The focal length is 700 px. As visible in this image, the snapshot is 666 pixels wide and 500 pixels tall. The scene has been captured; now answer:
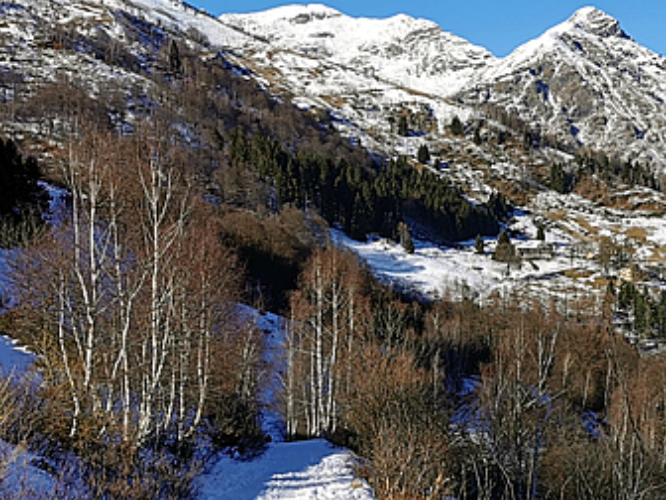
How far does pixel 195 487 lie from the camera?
1915 cm

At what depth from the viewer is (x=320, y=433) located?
131 feet

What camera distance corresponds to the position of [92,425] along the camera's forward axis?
17746 millimetres

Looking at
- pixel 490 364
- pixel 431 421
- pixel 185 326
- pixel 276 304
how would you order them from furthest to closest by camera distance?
1. pixel 276 304
2. pixel 490 364
3. pixel 185 326
4. pixel 431 421

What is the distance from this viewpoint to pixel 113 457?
1579 cm

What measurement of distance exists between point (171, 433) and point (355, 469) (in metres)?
5.97

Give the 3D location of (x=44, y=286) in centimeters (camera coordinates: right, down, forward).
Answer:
(-955, 153, 2774)

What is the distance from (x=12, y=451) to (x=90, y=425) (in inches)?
205

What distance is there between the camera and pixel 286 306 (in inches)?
2826

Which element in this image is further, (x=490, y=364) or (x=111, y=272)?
(x=490, y=364)

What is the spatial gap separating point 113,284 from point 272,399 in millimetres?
31455

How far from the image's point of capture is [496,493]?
23677mm

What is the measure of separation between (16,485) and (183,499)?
5.19 metres

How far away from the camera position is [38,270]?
28.7 m

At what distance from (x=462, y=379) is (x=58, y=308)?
1864 inches

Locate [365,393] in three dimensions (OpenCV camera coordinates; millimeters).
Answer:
(1475, 5818, 27803)

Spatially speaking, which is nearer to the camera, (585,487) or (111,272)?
(585,487)

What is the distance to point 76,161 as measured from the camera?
78.6 feet

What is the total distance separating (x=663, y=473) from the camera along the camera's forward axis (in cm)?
2087

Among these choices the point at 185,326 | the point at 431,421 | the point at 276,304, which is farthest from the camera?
the point at 276,304

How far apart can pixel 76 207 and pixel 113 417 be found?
7370 mm

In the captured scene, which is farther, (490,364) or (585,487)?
(490,364)

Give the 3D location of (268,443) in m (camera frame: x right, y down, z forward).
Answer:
(-2.78, 9.53, 34.86)
